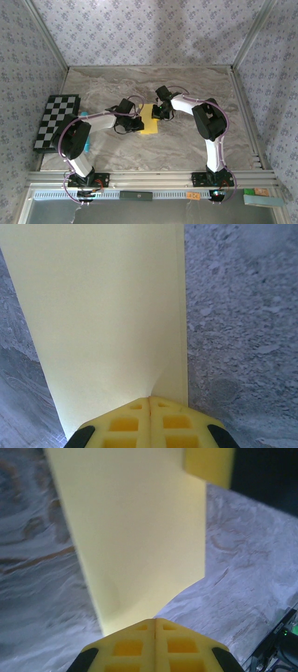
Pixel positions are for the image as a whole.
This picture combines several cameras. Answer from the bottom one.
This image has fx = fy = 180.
1. how about the paper @ (135, 527), is it farther than 20 centimeters from the camera
(yes/no)
no
2. Is the spot at pixel (27, 611) located more distant from the camera compared to the spot at pixel (236, 584)? (yes/no)
no
3. Distance of the spot at pixel (38, 464) relative to the paper @ (135, 527)?
5.1 centimeters
4. Give me the direct distance from the spot at pixel (236, 584) to the spot at pixel (204, 584).
6.4 centimeters
5. the camera and the spot at pixel (79, 490) less than 17 centimeters apart? (yes/no)
yes
6. For this image, determine the depth of the spot at pixel (253, 584).
23.5 centimeters
7. Any idea how far the spot at pixel (27, 611) is from the spot at pixel (253, 584)?
24.3 centimeters
